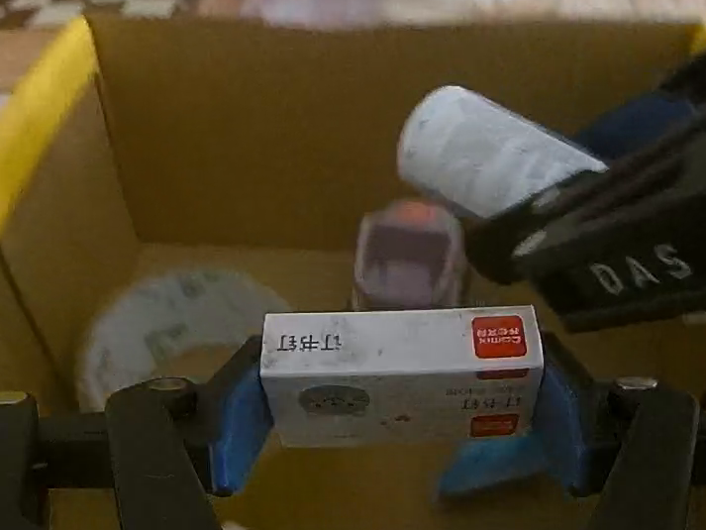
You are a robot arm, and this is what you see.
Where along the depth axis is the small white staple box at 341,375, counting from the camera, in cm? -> That's 11.4 centimetres.
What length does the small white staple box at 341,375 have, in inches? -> It comes to about 1.8 inches.
